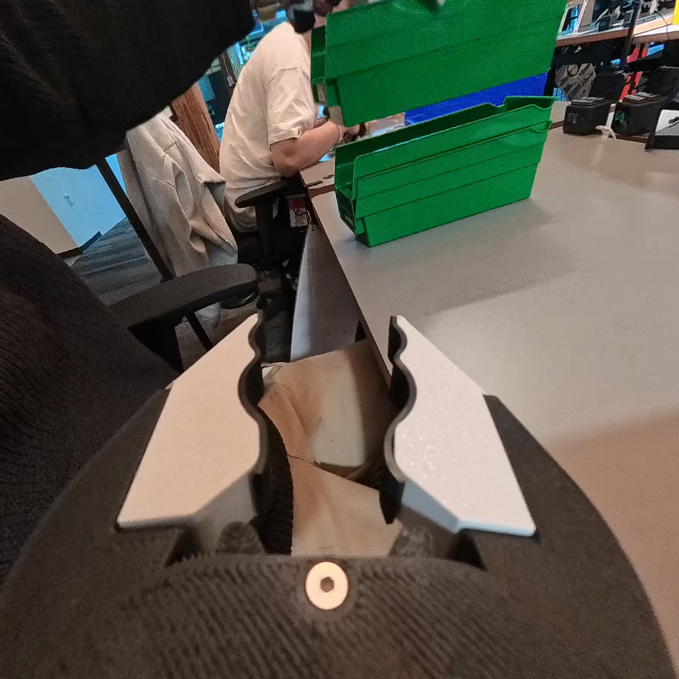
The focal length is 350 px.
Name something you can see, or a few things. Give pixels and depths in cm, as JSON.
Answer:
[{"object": "table", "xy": [586, 291], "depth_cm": 35.2}, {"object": "lifted bin", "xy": [439, 50], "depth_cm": 40.2}, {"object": "stacked bins", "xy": [447, 184], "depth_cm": 49.7}]

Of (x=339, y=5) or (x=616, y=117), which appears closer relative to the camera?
(x=339, y=5)

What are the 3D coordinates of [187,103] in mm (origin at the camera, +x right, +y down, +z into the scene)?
(-706, -1082, 1600)

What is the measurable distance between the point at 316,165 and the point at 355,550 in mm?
1008

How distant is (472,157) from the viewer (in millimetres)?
482

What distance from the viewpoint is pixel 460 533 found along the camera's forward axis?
63 mm

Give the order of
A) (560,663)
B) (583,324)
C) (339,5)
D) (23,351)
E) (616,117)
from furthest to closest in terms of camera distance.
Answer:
(616,117)
(339,5)
(583,324)
(23,351)
(560,663)

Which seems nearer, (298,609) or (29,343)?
(298,609)

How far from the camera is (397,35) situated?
1.249 feet

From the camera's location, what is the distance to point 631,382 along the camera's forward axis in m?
0.261

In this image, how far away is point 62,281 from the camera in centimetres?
27.2

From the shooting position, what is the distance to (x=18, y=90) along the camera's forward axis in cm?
28.6

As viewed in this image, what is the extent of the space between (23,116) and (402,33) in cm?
37.7

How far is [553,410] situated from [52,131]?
0.490 meters

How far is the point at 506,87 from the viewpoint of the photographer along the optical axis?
2.697 feet

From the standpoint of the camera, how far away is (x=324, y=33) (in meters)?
0.386

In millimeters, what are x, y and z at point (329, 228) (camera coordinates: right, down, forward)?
(-21, -200, 633)

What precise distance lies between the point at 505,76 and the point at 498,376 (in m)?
0.391
